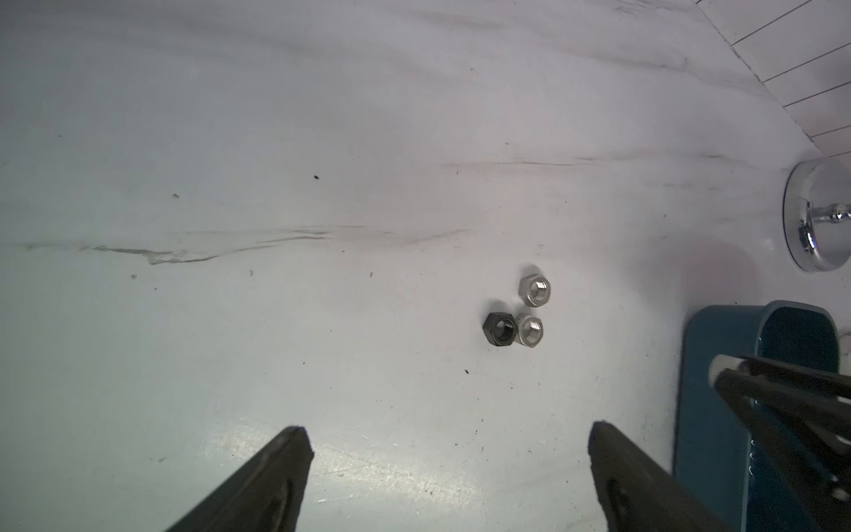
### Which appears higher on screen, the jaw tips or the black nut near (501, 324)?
the black nut near (501, 324)

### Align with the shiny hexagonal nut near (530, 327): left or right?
right

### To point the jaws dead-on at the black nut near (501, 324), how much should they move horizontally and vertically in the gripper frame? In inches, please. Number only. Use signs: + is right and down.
+2.0, +2.3

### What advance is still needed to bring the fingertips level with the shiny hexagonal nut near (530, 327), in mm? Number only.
140

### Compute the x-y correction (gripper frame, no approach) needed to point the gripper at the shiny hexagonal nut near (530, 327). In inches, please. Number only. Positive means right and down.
+3.1, +2.7

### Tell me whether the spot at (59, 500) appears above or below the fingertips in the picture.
below

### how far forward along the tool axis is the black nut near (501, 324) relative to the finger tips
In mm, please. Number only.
132

